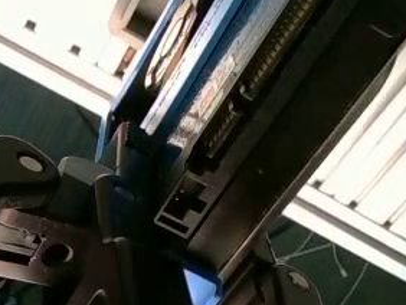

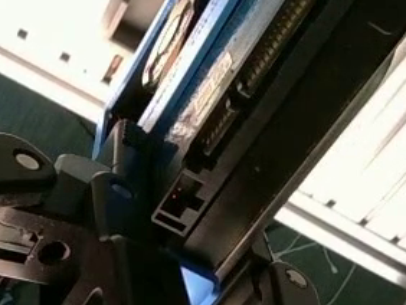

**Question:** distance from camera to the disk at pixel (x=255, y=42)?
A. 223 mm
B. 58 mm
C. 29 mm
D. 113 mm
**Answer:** D. 113 mm

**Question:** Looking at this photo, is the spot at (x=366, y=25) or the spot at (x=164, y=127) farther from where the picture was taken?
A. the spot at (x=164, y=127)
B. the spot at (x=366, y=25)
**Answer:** A. the spot at (x=164, y=127)

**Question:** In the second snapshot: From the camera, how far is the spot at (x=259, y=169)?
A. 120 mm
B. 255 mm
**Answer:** A. 120 mm

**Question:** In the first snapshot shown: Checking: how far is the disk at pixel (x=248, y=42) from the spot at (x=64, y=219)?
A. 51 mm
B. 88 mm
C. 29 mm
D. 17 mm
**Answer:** A. 51 mm

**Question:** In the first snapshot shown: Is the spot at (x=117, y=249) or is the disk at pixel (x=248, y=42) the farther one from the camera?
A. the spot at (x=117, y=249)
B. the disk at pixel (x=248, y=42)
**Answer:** B. the disk at pixel (x=248, y=42)

